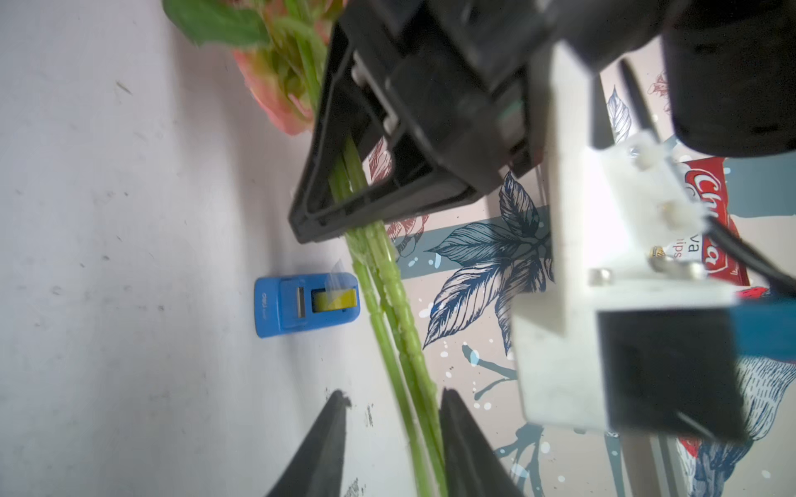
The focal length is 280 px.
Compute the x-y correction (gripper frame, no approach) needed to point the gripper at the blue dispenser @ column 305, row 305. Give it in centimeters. Left by 9.0 centimeters, down by 8.2 centimeters
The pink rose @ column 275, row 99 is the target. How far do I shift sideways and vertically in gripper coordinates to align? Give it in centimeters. Left by 6.1 centimeters, up by 8.7 centimeters
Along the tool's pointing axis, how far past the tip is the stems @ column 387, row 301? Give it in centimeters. Roughly 3.0 centimeters
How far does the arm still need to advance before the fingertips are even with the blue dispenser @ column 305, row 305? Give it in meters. Roughly 0.156 meters
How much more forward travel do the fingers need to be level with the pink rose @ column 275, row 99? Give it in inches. Roughly 3.5 inches
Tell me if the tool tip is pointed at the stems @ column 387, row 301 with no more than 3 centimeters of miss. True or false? True
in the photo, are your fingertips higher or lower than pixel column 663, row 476 Higher
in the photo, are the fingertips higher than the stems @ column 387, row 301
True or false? False
